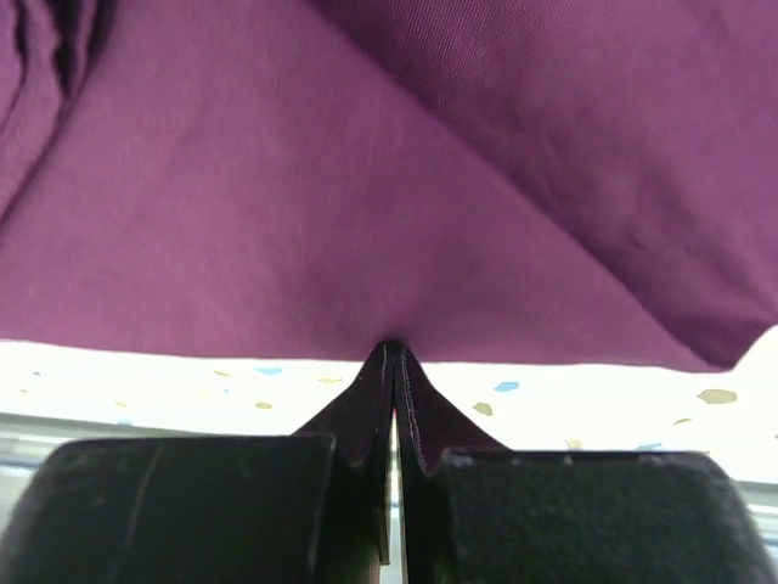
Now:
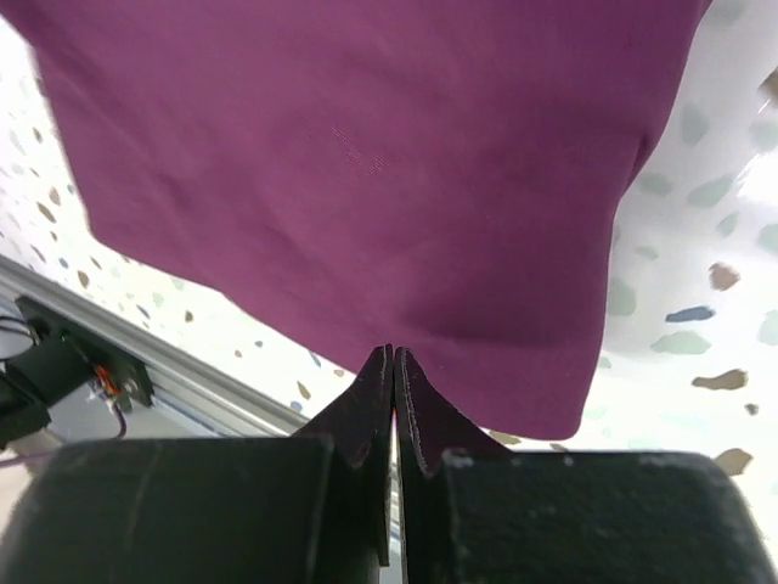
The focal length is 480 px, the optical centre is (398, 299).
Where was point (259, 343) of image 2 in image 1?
[36, 372]
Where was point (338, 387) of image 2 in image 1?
[147, 387]
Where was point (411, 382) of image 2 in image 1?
on the gripper
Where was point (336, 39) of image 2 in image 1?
out of view
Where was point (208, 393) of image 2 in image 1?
[29, 438]
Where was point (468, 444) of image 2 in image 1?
on the gripper
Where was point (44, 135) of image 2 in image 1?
out of view
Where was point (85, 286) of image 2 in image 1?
out of view
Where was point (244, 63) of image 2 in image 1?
out of view
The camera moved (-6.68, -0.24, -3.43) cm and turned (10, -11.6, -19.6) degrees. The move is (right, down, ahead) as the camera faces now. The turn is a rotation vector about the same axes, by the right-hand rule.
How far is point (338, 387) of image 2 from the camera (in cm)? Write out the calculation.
Match in image 1: (147, 387)
Lens distortion: small
Without the rotation = (147, 387) rotated by (-10, 11.6, 19.6) degrees = (226, 394)
Shift in x = 226 - 338 = -112 px
Pixels from centre = 226 - 398 = -172 px
Depth = (focal length × move right - pixels from centre × move ahead) / shift = (480 × (-6.68) - (-172) × (-3.43)) / (-112) = (-3206.4 - 589.96) / (-112) = -3796.36 / (-112) = 33.9 cm
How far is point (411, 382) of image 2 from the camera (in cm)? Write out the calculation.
Match in image 1: it moves with the camera, so can't triangulate
Depth ≈ 11.0 cm
